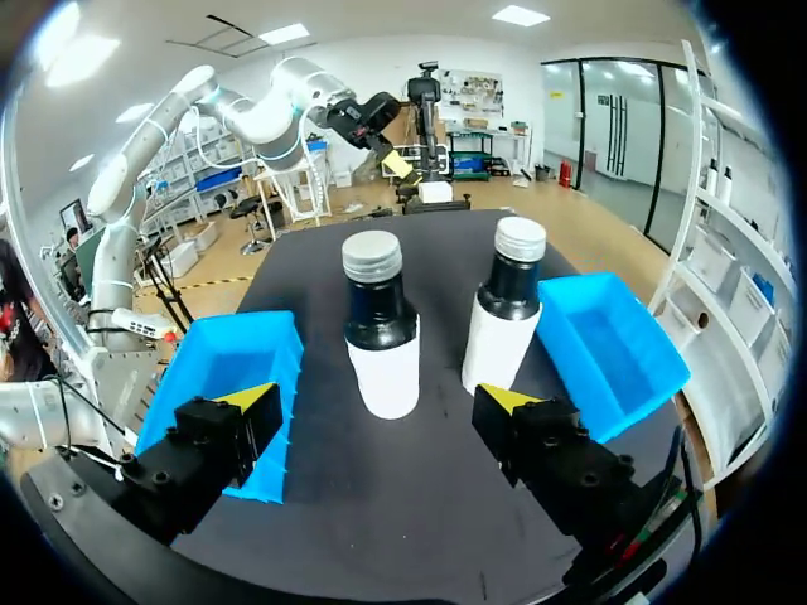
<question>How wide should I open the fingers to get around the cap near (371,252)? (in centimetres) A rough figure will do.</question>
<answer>4 centimetres</answer>
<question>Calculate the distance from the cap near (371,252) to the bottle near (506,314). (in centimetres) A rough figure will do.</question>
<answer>12 centimetres</answer>
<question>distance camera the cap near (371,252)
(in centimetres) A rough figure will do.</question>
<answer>17 centimetres</answer>
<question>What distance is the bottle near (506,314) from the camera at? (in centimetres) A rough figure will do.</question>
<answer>20 centimetres</answer>
